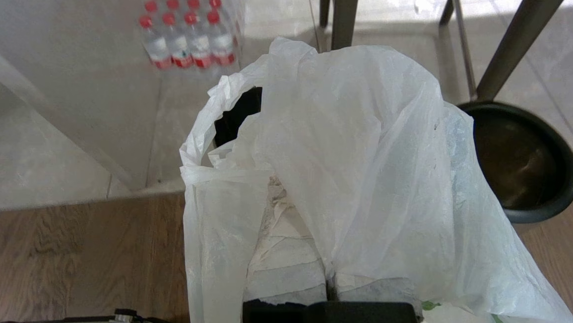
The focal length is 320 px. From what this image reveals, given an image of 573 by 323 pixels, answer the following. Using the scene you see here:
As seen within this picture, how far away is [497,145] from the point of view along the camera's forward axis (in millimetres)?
537

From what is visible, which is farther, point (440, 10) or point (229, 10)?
point (440, 10)

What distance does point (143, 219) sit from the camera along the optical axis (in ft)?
2.583

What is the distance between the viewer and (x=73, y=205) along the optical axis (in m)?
0.818

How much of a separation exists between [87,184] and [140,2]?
0.518 meters

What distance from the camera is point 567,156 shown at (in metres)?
0.474

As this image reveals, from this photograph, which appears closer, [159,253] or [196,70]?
[159,253]

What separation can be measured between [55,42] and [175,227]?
446 millimetres

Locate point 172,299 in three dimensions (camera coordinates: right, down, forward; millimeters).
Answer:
(-249, 302, 692)

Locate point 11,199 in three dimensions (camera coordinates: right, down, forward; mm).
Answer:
(-730, 101, 838)

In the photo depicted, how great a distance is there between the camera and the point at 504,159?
0.530 metres

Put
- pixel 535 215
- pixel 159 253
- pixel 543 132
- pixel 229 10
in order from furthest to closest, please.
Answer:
pixel 229 10 → pixel 159 253 → pixel 543 132 → pixel 535 215

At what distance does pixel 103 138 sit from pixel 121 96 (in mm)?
137

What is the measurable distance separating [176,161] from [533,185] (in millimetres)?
773

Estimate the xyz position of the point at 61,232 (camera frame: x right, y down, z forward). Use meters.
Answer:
(-0.559, 0.177, 0.784)

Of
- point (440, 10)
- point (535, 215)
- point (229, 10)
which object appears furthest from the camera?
point (440, 10)

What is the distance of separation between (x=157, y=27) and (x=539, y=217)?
903mm

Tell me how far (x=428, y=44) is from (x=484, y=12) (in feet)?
0.870

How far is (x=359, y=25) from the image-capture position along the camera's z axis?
108.8cm

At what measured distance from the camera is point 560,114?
884 mm

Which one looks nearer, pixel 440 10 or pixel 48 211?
pixel 48 211

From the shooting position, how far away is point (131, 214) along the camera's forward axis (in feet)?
2.614

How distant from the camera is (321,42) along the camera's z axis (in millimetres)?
1056
